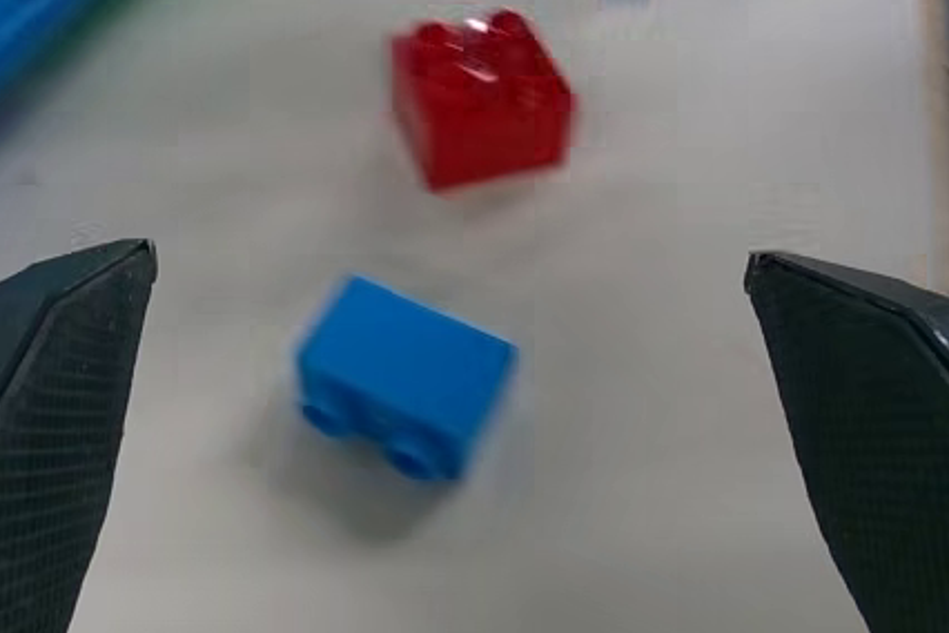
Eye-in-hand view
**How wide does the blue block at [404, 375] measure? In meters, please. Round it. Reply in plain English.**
For the blue block at [404, 375], the width is 0.03 m.

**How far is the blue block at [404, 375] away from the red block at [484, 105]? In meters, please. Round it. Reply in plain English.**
Straight-line distance, the blue block at [404, 375] to the red block at [484, 105]: 0.06 m.

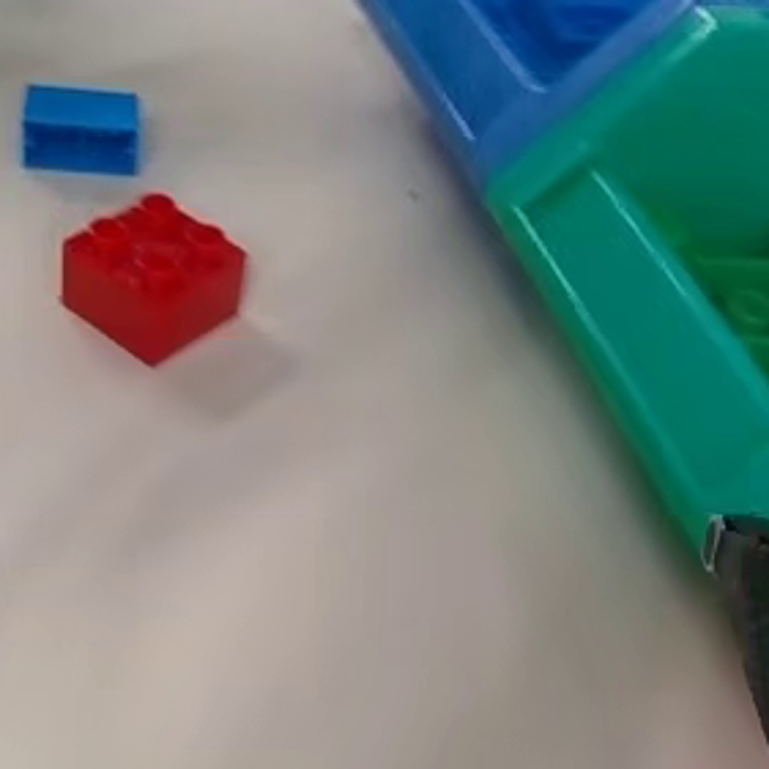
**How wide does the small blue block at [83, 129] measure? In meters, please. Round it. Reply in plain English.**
For the small blue block at [83, 129], the width is 0.02 m.

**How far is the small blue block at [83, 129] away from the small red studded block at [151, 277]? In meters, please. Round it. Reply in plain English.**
Straight-line distance, the small blue block at [83, 129] to the small red studded block at [151, 277]: 0.07 m.

